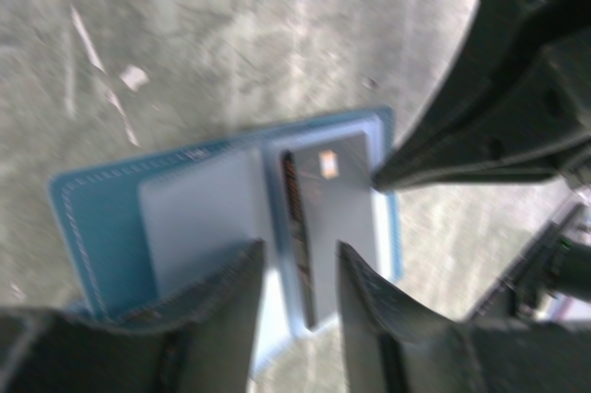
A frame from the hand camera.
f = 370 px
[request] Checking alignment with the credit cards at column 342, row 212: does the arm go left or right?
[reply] Right.
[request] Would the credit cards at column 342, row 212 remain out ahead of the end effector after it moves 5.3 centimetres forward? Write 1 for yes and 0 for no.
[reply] 0
